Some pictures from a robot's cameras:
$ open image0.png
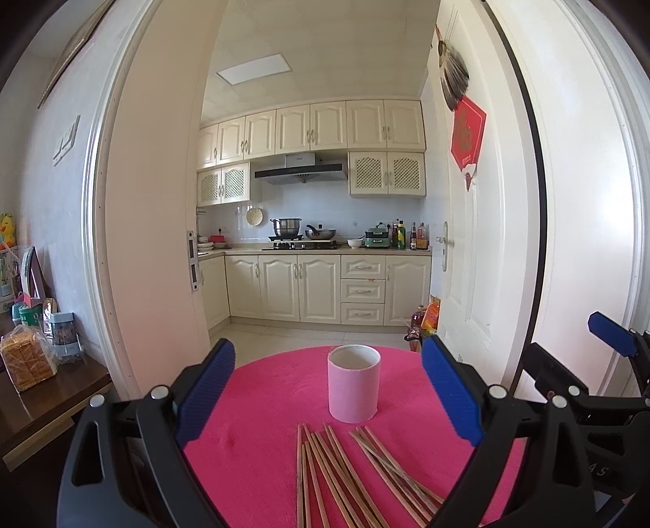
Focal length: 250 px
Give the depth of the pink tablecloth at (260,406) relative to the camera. 0.4 meters
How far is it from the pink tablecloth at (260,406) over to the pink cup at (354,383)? 0.2 meters
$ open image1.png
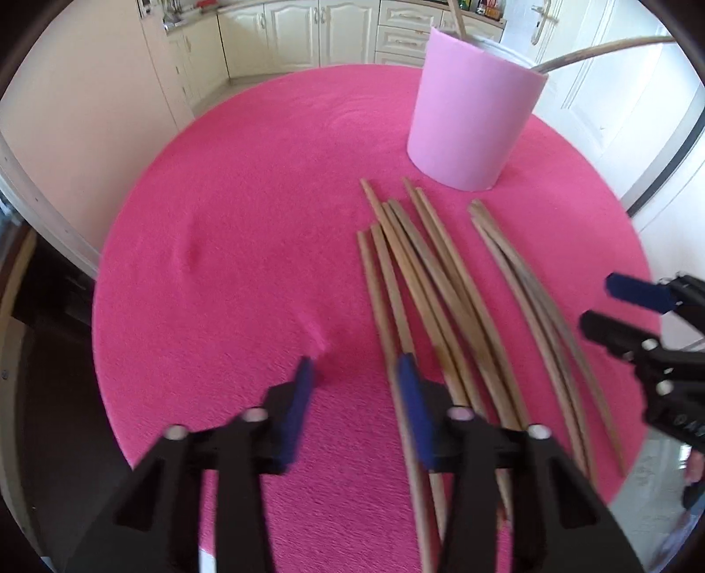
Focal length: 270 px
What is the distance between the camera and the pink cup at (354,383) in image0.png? 0.3 meters
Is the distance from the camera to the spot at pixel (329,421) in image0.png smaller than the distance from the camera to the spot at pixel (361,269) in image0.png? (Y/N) Y
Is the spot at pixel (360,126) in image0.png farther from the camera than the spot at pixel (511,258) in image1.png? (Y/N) Y
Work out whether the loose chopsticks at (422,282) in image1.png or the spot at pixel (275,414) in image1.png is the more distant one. the loose chopsticks at (422,282) in image1.png
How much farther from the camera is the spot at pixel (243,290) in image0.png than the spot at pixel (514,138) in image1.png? 2.3 meters
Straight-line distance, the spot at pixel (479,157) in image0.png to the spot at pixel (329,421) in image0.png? 0.8 meters
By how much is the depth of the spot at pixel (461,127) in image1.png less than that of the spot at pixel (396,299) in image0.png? 2.1 meters
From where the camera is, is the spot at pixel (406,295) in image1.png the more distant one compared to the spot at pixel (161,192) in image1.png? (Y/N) N
